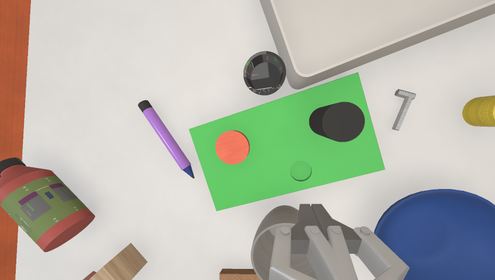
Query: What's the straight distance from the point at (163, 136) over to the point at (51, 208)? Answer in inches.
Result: 7.4
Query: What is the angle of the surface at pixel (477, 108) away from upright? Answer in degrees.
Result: 0
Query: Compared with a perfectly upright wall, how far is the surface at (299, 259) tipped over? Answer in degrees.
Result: 12
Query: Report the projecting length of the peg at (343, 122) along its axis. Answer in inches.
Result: 2.7
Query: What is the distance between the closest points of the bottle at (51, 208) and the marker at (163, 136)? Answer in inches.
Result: 6.4
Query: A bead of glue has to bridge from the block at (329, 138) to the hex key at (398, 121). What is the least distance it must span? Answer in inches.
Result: 1.1
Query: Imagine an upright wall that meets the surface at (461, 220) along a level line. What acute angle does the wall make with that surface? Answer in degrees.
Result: 55
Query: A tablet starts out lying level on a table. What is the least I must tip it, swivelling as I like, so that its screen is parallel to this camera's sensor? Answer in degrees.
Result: 11
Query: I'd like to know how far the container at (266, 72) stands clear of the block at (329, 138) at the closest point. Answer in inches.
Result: 0.3
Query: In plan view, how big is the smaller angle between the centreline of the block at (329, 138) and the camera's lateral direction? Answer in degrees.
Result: 18
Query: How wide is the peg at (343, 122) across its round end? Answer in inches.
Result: 1.3
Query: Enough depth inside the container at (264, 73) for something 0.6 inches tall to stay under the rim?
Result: yes
